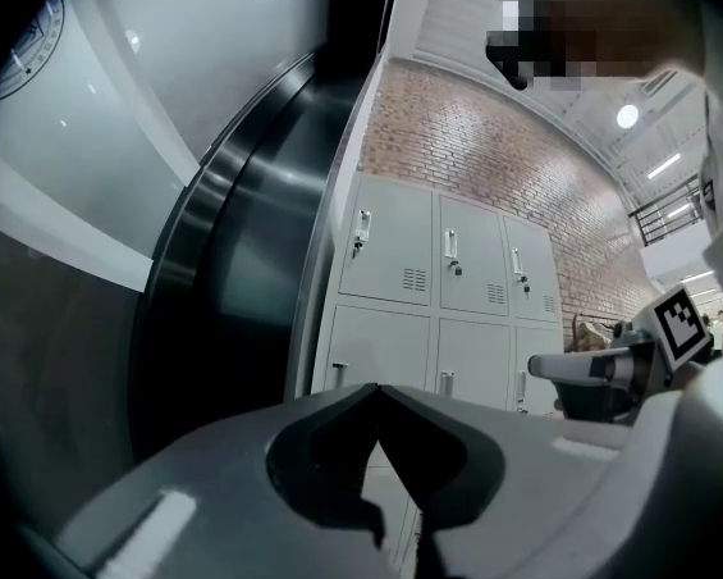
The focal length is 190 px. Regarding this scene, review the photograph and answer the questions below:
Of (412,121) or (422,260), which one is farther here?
(412,121)

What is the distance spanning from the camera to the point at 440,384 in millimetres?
459

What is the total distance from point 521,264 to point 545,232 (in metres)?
0.30

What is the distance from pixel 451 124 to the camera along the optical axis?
1423mm

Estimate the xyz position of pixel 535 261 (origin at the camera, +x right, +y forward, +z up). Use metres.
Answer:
(0.682, 0.590, 0.115)

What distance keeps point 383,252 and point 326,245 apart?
0.16 metres

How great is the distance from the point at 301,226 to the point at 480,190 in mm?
1459

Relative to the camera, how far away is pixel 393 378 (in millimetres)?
458

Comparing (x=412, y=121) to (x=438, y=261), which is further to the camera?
(x=412, y=121)

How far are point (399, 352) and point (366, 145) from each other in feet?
4.56

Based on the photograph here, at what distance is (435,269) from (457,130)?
1.84 meters

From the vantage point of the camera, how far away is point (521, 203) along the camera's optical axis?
1.24 metres

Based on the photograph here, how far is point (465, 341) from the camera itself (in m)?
0.49

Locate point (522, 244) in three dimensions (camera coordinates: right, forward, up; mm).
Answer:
(630, 607, 186)

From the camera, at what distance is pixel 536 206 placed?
1.25m

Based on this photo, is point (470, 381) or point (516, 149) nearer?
point (470, 381)

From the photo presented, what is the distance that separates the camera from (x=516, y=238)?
1.999ft

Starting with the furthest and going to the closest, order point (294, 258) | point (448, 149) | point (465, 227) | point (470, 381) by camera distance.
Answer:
point (448, 149) > point (465, 227) > point (470, 381) > point (294, 258)

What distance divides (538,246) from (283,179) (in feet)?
3.06

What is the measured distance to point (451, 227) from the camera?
59.2cm

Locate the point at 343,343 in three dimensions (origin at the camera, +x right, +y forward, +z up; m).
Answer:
(-0.046, 0.474, -0.136)

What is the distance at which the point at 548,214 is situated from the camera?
1246mm

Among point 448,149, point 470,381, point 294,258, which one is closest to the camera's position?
point 294,258
